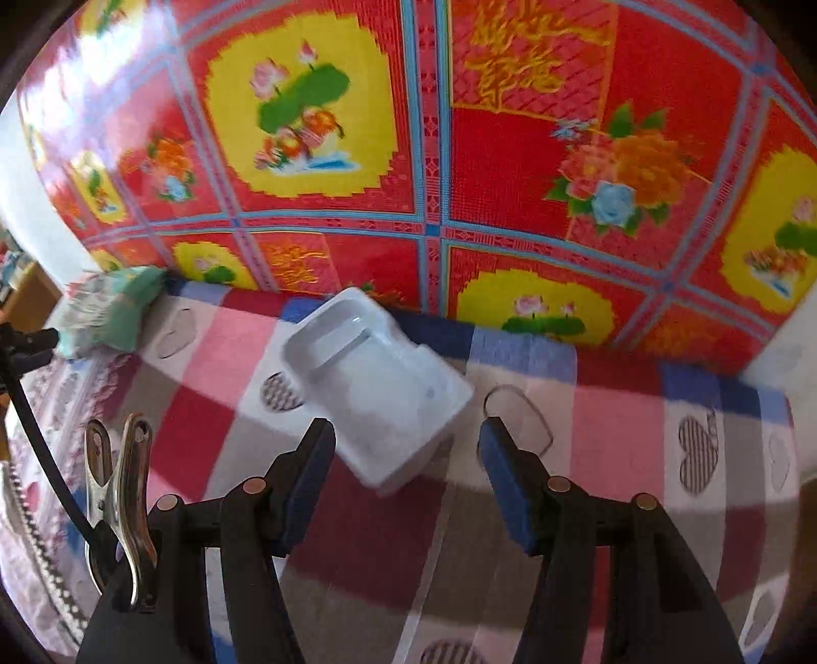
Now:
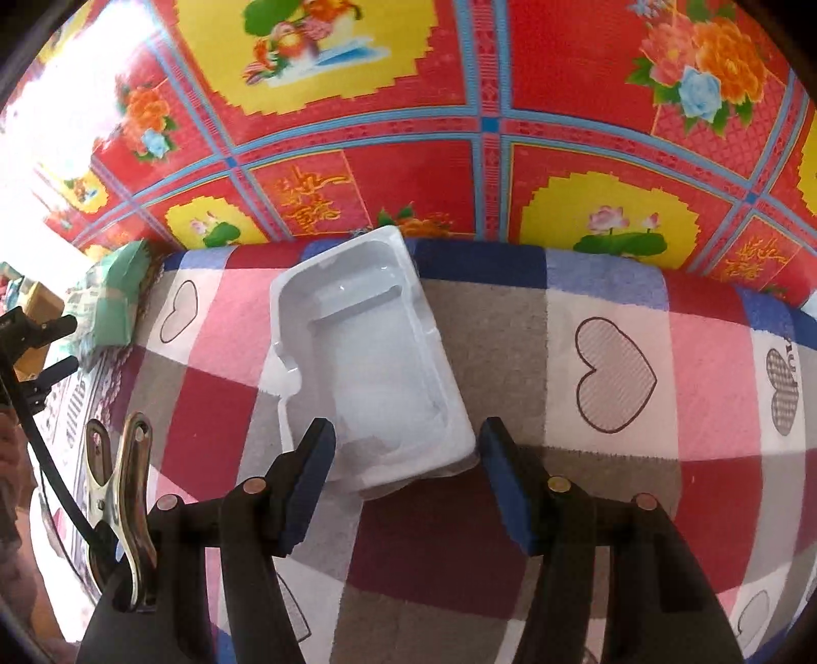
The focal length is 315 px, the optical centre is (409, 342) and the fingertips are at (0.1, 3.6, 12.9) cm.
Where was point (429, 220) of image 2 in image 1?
[385, 295]
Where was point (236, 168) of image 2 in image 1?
[239, 228]
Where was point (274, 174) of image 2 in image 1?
[269, 240]
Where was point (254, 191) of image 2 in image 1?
[251, 249]
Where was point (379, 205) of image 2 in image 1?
[347, 278]
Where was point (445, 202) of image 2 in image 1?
[397, 284]
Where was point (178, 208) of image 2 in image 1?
[186, 245]
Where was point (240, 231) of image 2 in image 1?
[236, 276]
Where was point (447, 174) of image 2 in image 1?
[399, 264]
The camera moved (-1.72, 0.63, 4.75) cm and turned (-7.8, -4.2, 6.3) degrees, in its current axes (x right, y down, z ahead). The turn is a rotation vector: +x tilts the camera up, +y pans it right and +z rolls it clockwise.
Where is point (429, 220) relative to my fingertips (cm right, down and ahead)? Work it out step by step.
In image 1: (385, 295)
Lens distortion: too large to triangulate
Depth: about 16.7 cm
Right of the camera: about 1.1 cm
Down from the camera: about -6.8 cm
From the fingertips = (right, down, depth) - fingertips = (1.1, -6.8, 16.7) - (0.1, 3.6, 12.9) = (1.0, -10.4, 3.8) cm
Between the fingers? no
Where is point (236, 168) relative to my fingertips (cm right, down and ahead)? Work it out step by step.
In image 1: (239, 228)
Lens distortion: too large to triangulate
Depth: about 14.4 cm
Right of the camera: about -10.2 cm
Down from the camera: about -10.2 cm
From the fingertips = (right, down, depth) - fingertips = (-10.2, -10.2, 14.4) - (0.1, 3.6, 12.9) = (-10.3, -13.8, 1.5) cm
Between the fingers? no
